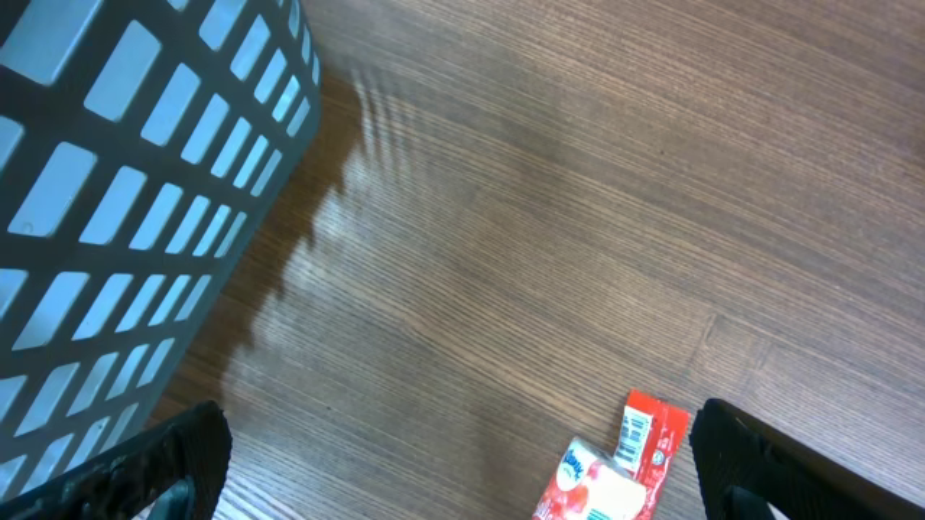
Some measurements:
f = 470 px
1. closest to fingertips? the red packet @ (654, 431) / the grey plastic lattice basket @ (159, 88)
In the comparison of the red packet @ (654, 431) and the grey plastic lattice basket, the gripper's nearest is the grey plastic lattice basket.
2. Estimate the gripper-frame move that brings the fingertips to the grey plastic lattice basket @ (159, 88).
The fingertips will meet the grey plastic lattice basket @ (159, 88) after a gripper-frame move of 9.0 cm to the left, 5.7 cm up and 7.7 cm forward.
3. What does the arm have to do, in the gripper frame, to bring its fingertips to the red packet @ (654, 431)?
In the gripper frame, the offset from the fingertips to the red packet @ (654, 431) is 11.2 cm to the right, 13.8 cm down and 13.2 cm forward.
